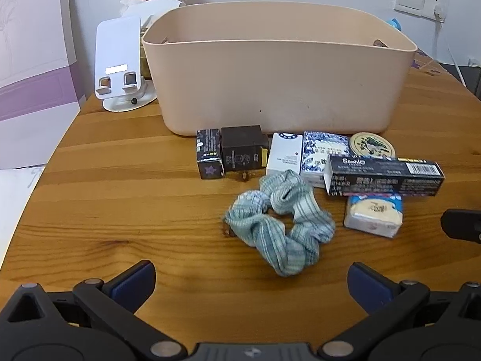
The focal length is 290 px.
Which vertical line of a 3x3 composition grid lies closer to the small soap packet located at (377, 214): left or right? right
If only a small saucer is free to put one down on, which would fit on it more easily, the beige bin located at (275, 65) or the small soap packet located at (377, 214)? the small soap packet
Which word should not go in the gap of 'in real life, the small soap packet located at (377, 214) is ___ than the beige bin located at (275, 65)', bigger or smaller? bigger
